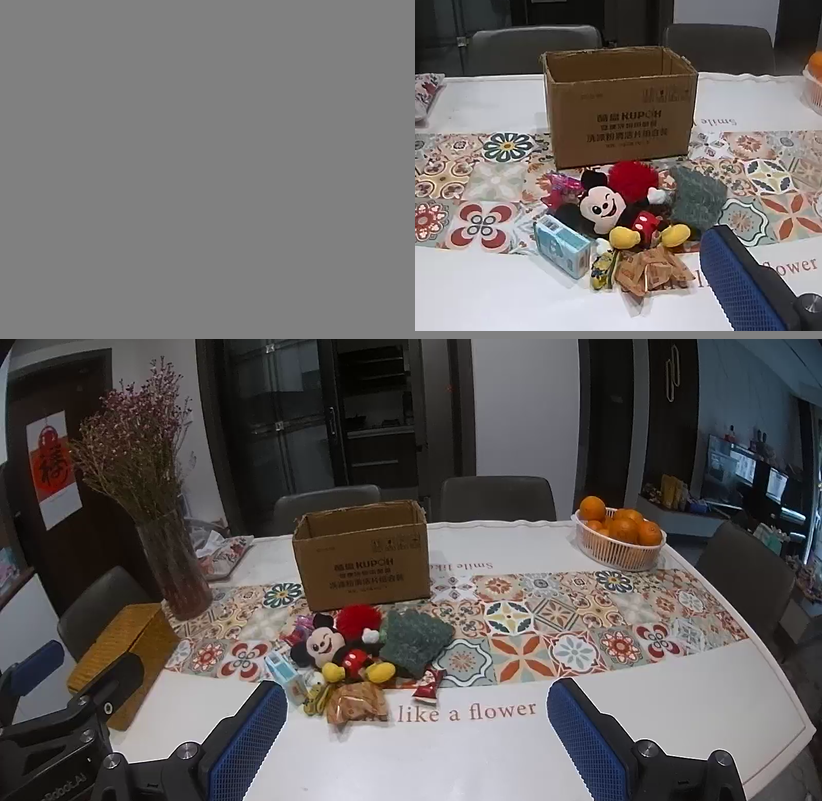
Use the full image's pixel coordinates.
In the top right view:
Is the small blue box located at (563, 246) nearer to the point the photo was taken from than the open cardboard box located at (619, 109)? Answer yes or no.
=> yes
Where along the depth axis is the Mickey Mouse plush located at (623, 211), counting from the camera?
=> 46.2 cm
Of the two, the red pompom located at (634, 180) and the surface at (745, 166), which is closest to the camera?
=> the red pompom located at (634, 180)
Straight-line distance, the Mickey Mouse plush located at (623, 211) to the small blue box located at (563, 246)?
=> 10.0 cm
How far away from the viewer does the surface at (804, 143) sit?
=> 68.6 cm
